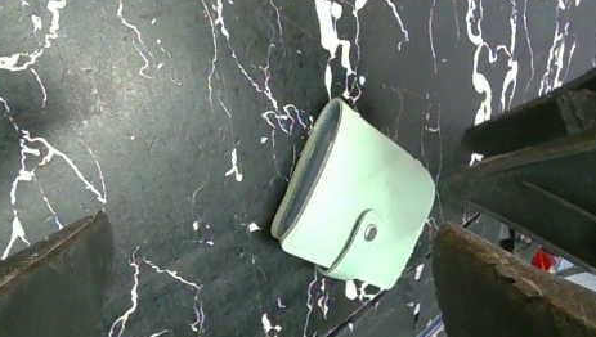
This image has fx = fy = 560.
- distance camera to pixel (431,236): 394mm
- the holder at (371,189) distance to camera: 300mm
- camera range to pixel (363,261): 313mm
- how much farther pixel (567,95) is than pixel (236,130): 46mm
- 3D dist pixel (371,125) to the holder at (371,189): 39mm
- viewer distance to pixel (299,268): 301mm
